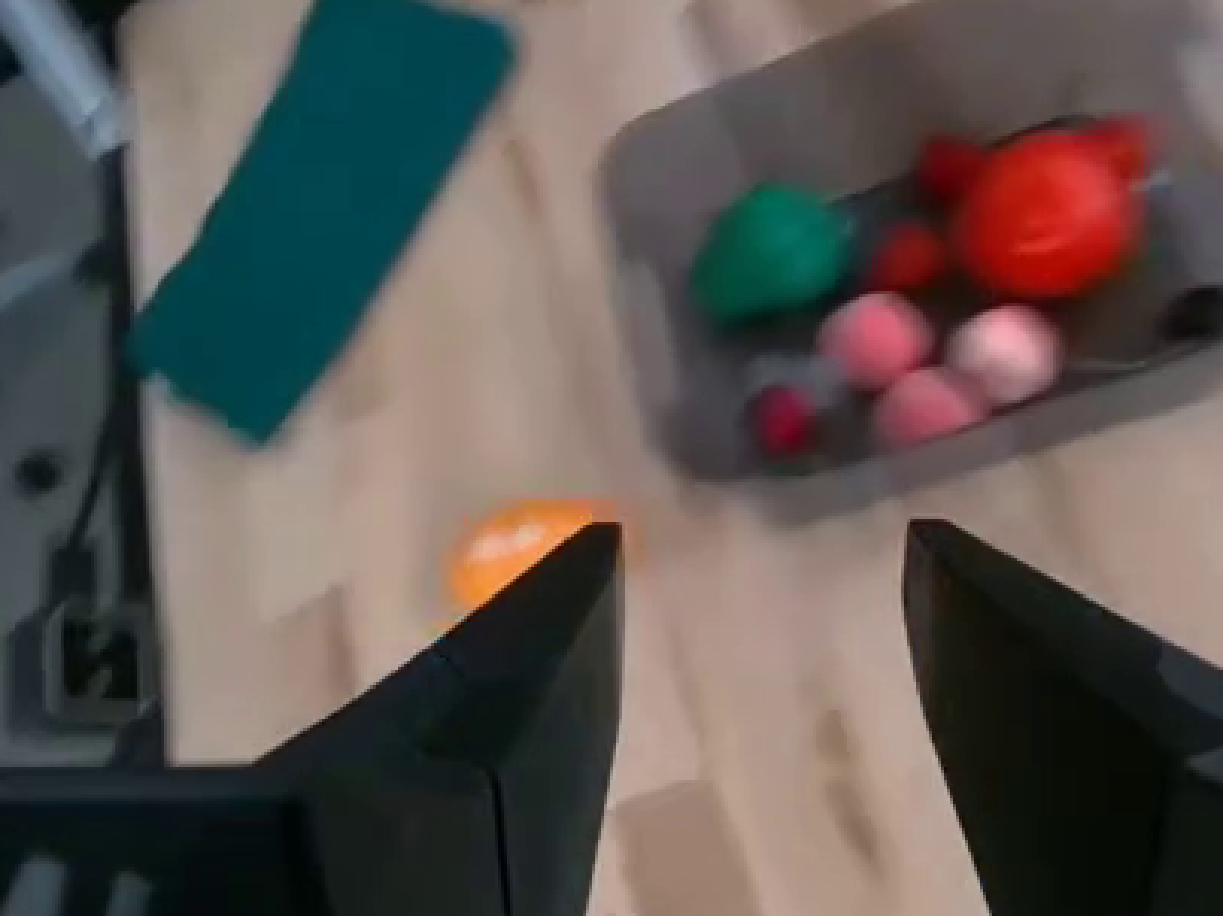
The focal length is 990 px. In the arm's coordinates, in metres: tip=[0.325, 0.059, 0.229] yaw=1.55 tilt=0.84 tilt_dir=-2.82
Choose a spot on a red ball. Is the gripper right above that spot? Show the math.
Red ball: pixel (1045, 222)
Where the gripper would land: (981, 740)
Offset right in the picture ≈ 0.044 m
Offset up in the picture ≈ 0.155 m
Picture right, in the arm's axes = (cos(yaw), sin(yaw)) = (cos(1.55), sin(1.55)) = (0.021, 1.000)
Picture up, in the arm's axes = (-sin(yaw), cos(yaw)) = (-1.000, 0.021)
Move = offset right × picture right + offset up × picture up = 0.044 × (0.021, 1.000) + 0.155 × (-1.000, 0.021) = (-0.154, 0.047) m
New position = tip + move = (0.325, 0.059) + (-0.154, 0.047) = (0.171, 0.106) m
Length of the move = √((-0.154)² + 0.047²) = 0.161 m
Lined up (within 0.02 m)? 0.161 ≥ 0.02, so no
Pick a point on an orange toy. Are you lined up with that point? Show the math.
Orange toy: pixel (526, 529)
Where the gripper would land: (981, 740)
Offset right in the picture ≈ -0.146 m
Offset up in the picture ≈ 0.073 m
Picture right, in the arm's axes = (cos(yaw), sin(yaw)) = (cos(1.55), sin(1.55)) = (0.021, 1.000)
Picture up, in the arm's axes = (-sin(yaw), cos(yaw)) = (-1.000, 0.021)
Move = offset right × picture right + offset up × picture up = -0.146 × (0.021, 1.000) + 0.073 × (-1.000, 0.021) = (-0.076, -0.144) m
New position = tip + move = (0.325, 0.059) + (-0.076, -0.144) = (0.249, -0.085) m
Length of the move = √((-0.076)² + (-0.144)²) = 0.163 m
Lined up (within 0.02 m)? 0.163 ≥ 0.02, so no
